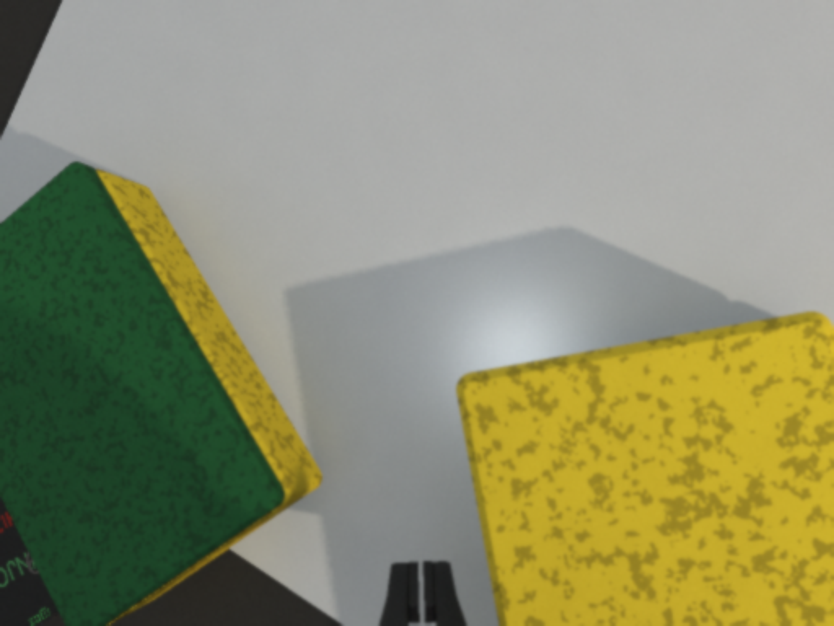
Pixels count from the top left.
gripper translation to the sponge near [660, 480]: Right: 4.4 centimeters; up: 3.2 centimeters; back: 1.7 centimeters.
the spot at [5, 401] left-right offset from the gripper axis: Left: 9.9 centimeters.
distance, fingertips to the sponge near [127, 401]: 7.6 centimeters.
fingertip-nearest of the spot at [463, 26], the spot at [448, 258]: The spot at [448, 258].
jaw tips to the spot at [5, 401] forward along the approach axis: 2.5 centimeters.
